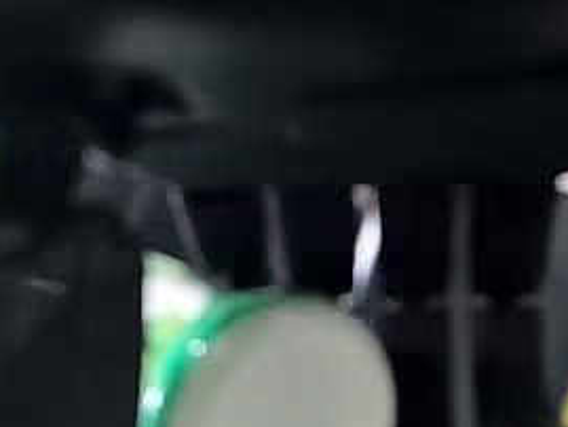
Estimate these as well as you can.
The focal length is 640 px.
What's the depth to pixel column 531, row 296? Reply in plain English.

Its depth is about 0.110 m.

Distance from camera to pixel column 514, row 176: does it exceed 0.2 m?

No.

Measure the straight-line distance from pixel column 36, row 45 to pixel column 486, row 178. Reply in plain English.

Close to 0.046 m.

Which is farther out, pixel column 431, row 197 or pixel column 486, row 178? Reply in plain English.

The farther one is pixel column 431, row 197.

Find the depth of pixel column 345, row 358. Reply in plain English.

Looks like 0.091 m.

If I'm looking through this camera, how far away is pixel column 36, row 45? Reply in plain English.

It's 0.057 m away.

